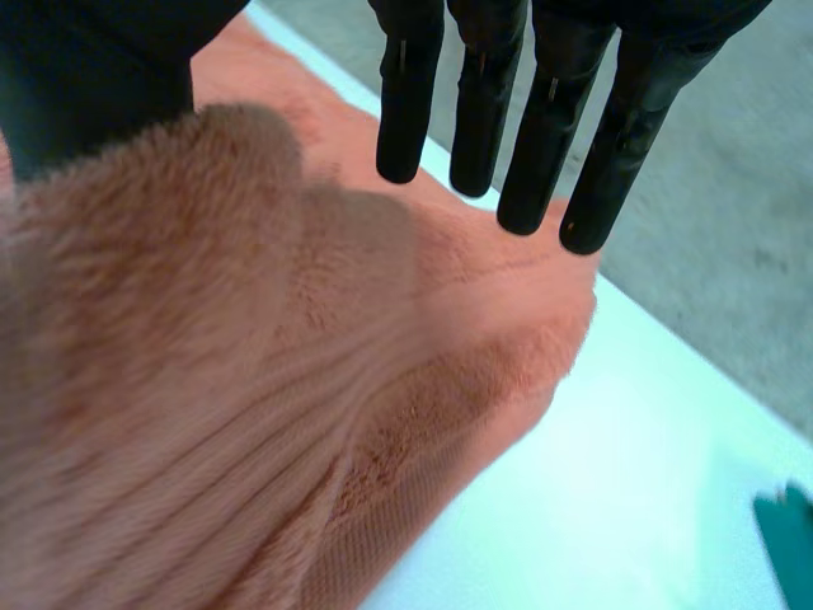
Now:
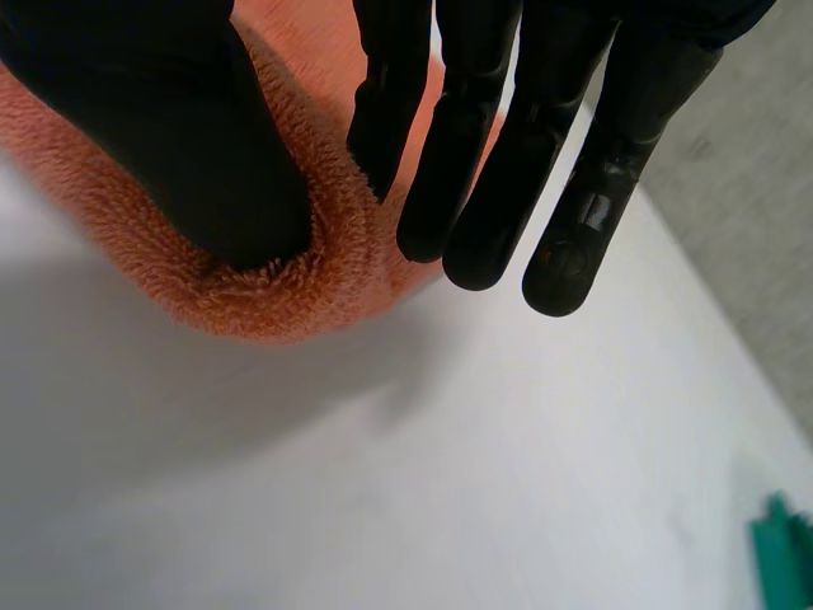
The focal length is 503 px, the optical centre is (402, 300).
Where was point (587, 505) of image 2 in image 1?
out of view
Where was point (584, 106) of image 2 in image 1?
[449, 154]
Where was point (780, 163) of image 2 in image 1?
[648, 155]
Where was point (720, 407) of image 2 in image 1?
[685, 418]
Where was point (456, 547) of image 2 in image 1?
out of view
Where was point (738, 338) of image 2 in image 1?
[679, 338]
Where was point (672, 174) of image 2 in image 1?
[554, 194]
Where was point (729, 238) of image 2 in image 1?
[631, 239]
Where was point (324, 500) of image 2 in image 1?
out of view
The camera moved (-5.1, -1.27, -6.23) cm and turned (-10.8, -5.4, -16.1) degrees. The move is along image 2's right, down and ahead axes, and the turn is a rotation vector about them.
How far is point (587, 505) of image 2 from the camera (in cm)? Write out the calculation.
Match in image 1: out of view, so can't triangulate
Depth by eye ≈ 21.4 cm
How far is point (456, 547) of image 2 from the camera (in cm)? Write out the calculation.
Match in image 1: out of view, so can't triangulate
Depth by eye ≈ 16.0 cm
